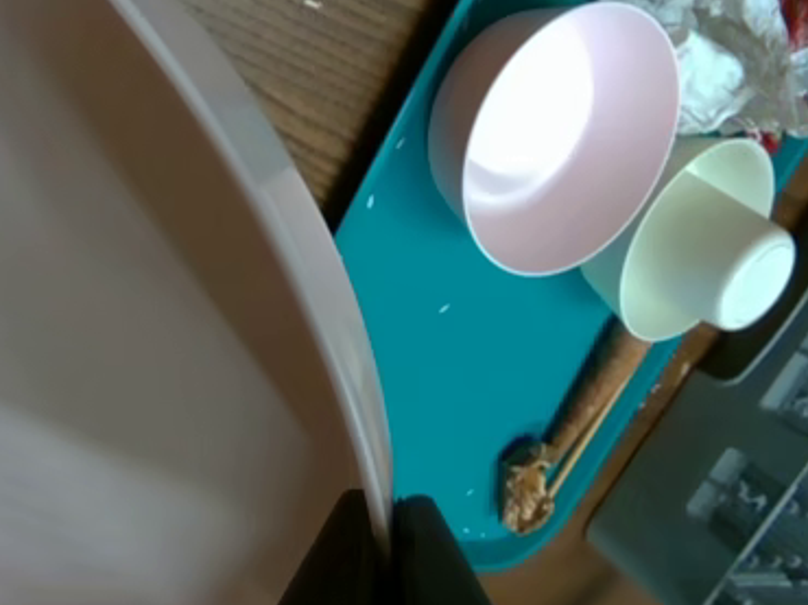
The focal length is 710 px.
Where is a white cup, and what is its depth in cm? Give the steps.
Position in the image: (697, 267)
Edges: (638, 338), (769, 163)
Apparent span = sqrt((769 - 638)^2 + (338 - 163)^2) = 219 px
Physical span: about 11.7 cm
Depth = focal length * physical span / apparent span = 710 * 11.7 / 219 = 37.9 cm
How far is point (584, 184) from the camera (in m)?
0.349
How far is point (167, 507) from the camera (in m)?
0.136
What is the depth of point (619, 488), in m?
0.570
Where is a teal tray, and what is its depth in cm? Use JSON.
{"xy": [483, 335], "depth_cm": 39.6}
